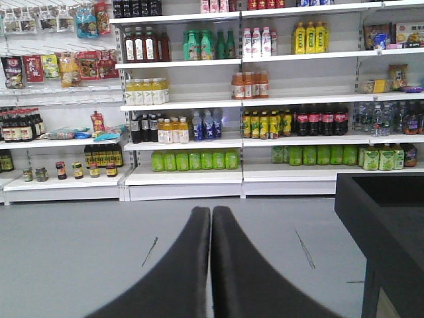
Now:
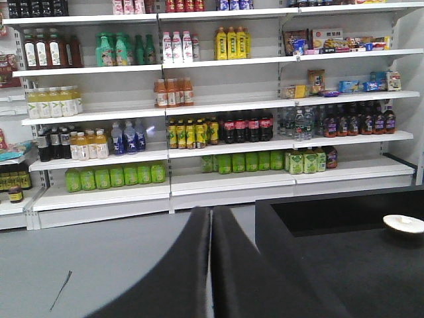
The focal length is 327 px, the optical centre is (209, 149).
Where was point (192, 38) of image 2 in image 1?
[271, 34]
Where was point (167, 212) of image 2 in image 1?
[239, 196]
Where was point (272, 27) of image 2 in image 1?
[353, 21]
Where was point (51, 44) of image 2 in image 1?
[147, 40]
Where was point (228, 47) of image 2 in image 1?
[307, 41]
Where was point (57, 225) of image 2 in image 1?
[143, 199]
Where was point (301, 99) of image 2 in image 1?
[380, 94]
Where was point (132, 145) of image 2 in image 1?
[210, 133]
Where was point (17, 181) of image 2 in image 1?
[112, 159]
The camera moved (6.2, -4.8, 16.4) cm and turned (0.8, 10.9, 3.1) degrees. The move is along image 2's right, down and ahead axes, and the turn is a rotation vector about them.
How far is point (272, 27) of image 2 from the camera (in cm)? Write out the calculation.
Match in image 1: (353, 21)
Lens distortion: small
Corrected for the turn = (353, 21) rotated by (-0.8, -10.9, -3.1) degrees = (277, 28)
Disparity in x = 277 − 272 = 5 px, too small to triangulate
Depth ≈ 242.3 cm
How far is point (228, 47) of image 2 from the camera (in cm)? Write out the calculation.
Match in image 1: (307, 41)
Lens distortion: small
Corrected for the turn = (307, 41) rotated by (-0.8, -10.9, -3.1) degrees = (236, 46)
Disparity in x = 236 − 228 = 8 px, too small to triangulate
Depth ≈ 219.8 cm
